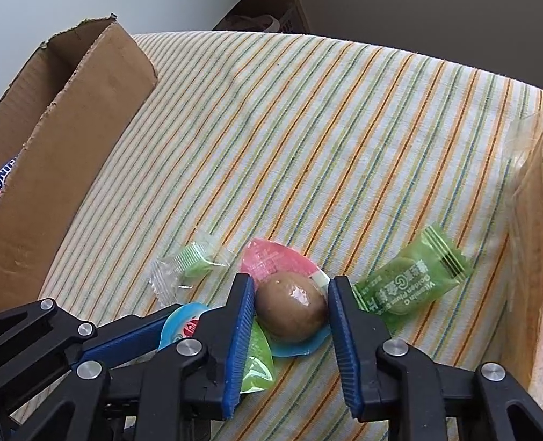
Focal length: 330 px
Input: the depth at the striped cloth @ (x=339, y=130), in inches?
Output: 5.9
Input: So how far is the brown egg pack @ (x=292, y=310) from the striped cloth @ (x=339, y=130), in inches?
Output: 3.4
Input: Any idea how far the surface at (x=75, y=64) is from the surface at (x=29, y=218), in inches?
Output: 7.6
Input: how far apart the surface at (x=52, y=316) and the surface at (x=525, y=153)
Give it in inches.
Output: 8.9
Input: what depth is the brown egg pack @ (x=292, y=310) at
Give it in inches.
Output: 4.5
